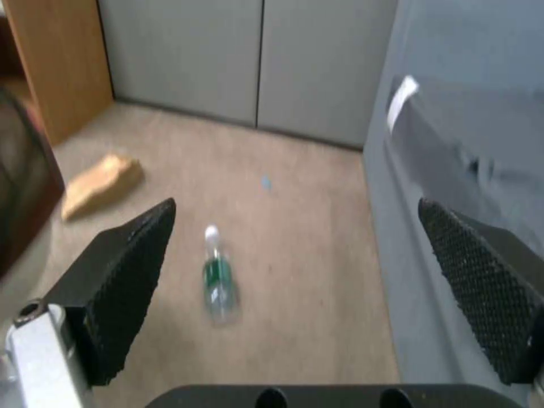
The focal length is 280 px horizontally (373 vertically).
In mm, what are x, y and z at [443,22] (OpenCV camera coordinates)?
(409, -320, 641)

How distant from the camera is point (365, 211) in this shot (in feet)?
2.65

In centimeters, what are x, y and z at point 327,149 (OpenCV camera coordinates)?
(21.0, -14.7, 101.4)

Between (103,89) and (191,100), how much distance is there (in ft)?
1.04

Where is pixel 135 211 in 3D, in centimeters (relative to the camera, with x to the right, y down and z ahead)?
(-34.1, 1.5, 69.6)

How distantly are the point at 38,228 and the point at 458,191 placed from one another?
48.0 centimetres

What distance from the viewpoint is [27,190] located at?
0.24 m

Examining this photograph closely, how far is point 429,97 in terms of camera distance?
49.5cm

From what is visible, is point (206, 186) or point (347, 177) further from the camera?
point (347, 177)

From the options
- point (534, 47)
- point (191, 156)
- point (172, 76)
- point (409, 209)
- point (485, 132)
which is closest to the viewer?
point (485, 132)

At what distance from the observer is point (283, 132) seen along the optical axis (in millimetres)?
1049

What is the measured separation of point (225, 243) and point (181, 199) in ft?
0.59

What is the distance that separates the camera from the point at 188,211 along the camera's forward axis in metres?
0.71

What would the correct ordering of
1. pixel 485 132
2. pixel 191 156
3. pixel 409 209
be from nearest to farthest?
1. pixel 485 132
2. pixel 409 209
3. pixel 191 156

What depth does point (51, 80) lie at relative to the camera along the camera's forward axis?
806 millimetres

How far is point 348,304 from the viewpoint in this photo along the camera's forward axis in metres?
0.59

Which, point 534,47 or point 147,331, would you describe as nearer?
point 147,331

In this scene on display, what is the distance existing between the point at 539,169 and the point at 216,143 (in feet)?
2.65

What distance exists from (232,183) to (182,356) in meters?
0.42

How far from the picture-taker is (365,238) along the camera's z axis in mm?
728

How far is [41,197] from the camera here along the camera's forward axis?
25.2 centimetres

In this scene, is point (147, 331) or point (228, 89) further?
point (228, 89)

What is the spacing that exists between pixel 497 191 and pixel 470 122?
16.9 centimetres
